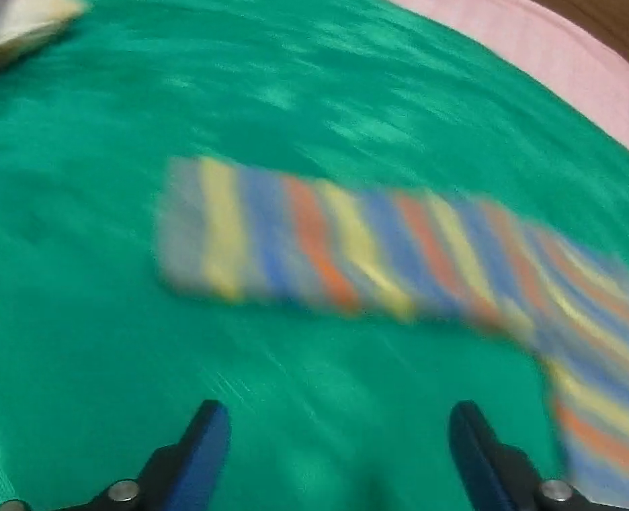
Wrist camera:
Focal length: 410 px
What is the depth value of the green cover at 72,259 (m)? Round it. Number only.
0.17
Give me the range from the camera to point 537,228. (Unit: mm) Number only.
333
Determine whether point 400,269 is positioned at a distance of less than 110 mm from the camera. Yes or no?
no
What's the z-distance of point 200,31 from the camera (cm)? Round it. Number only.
38
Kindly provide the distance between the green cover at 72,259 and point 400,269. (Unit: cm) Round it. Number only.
17
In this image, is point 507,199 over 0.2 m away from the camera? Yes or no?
yes
